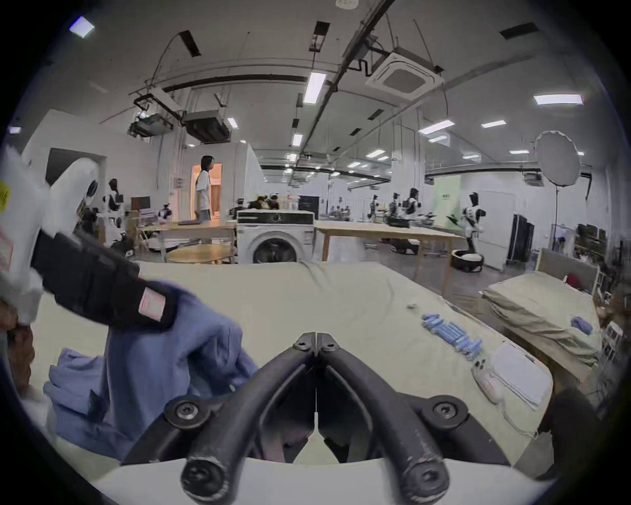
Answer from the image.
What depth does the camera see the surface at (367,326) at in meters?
It's about 0.47 m away.

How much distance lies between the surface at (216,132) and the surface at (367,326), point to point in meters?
Straight line: 6.16 m.

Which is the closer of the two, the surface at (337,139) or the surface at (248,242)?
I'd say the surface at (248,242).

